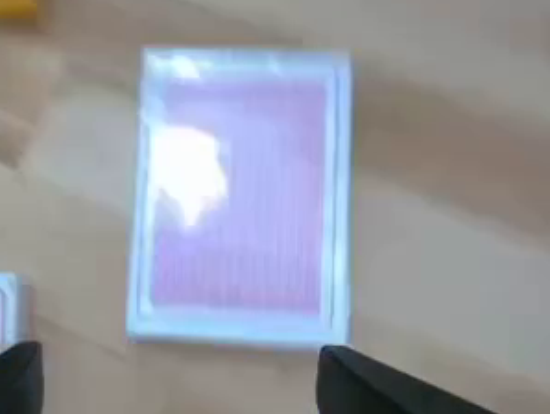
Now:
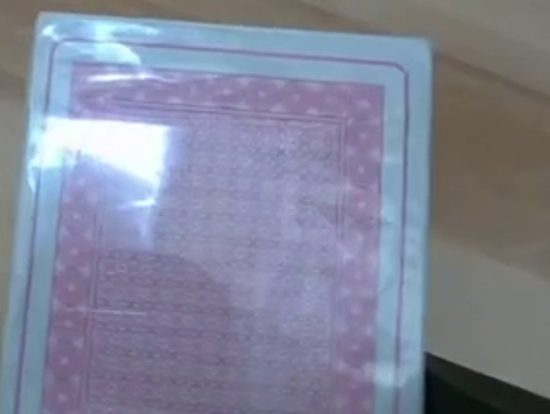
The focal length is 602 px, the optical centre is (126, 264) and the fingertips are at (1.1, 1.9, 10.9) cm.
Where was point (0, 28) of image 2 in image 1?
[119, 54]
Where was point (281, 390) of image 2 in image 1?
[275, 243]
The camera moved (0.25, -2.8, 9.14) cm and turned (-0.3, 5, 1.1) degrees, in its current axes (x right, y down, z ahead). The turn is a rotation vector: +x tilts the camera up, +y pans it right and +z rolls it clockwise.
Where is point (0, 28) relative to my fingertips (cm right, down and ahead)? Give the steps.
In image 1: (119, 54)
Lens distortion: small
Corrected for the turn = (119, 54) rotated by (0.3, -5, -1.1) degrees = (62, 50)
Disparity in x = 62 − 0 = 62 px
Pixels from centre = 62 − 126 = -64 px
Depth = (focal length × move right − pixels from centre × move ahead) / disparity = (602 × 0.25 − (-64) × 9.14) / 62 = (150.5 − (-584.96)) / 62 = 735.46 / 62 = 11.9 cm
Right of the camera = (x − centre x) × depth / focal length = (0 − 126) × 11.9 / 602 = -2.5 cm
Down from the camera = (y − centre y) × depth / focal length = (28 − 264) × 11.9 / 602 = -4.7 cm
Offset = (right, down, depth) − fingertips = (-2.5, -4.7, 11.9) − (1.1, 1.9, 10.9) = (-3.6, -6.6, 1.0) cm
If I closed now, would that point be between the fingertips? no
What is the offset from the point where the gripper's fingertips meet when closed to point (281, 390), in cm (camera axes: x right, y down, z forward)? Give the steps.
In image 1: (275, 243)
Lens distortion: small
Corrected for the turn = (275, 243) rotated by (0.3, -5, -1.1) degrees = (220, 238)
Disparity in y = 238 − 390 = -152 px
Pixels from centre = 238 − 264 = -26 px
Depth = (focal length × move down − pixels from centre × move ahead) / disparity = (602 × (-2.8) − (-26) × 9.14) / (-152) = (-1685.6 − (-237.64)) / (-152) = -1447.96 / (-152) = 9.5 cm
Right of the camera = (x − centre x) × depth / focal length = (281 − 126) × 9.5 / 602 = 2.4 cm
Down from the camera = (y − centre y) × depth / focal length = (390 − 264) × 9.5 / 602 = 2.0 cm
Offset = (right, down, depth) − fingertips = (2.4, 2.0, 9.5) − (1.1, 1.9, 10.9) = (1.3, 0.1, -1.4) cm
If I closed now, would that point be between the fingertips? yes
